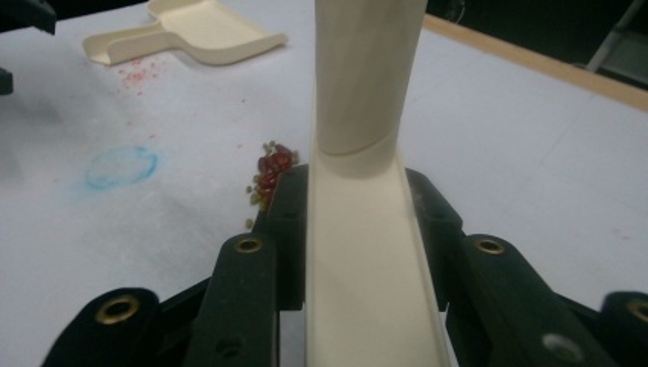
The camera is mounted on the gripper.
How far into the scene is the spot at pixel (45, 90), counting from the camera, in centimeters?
approximately 30.1 centimeters
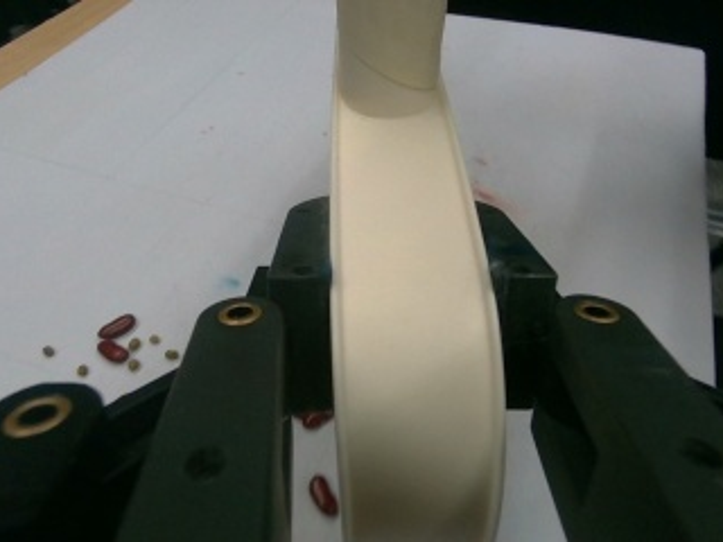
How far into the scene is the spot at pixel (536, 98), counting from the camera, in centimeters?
approximately 35.3 centimeters
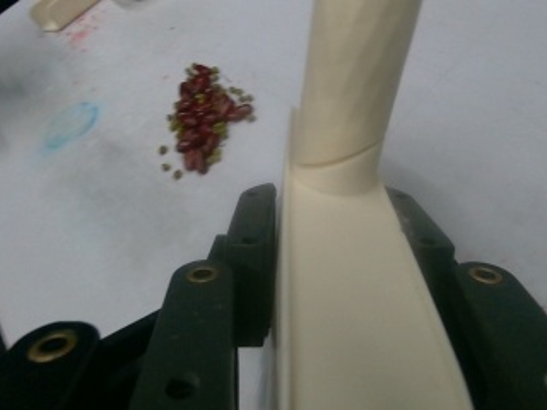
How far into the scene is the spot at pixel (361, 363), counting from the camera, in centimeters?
approximately 6.2 centimeters
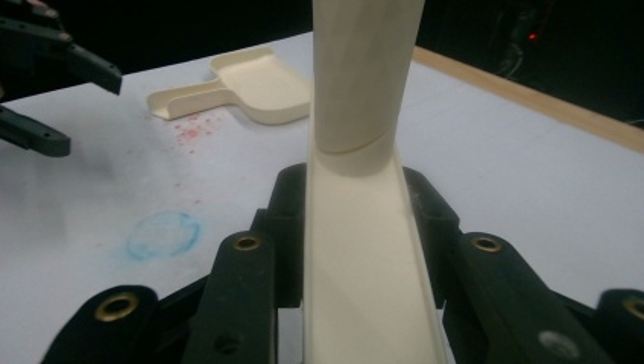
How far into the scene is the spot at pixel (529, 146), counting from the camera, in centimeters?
approximately 31.5 centimeters
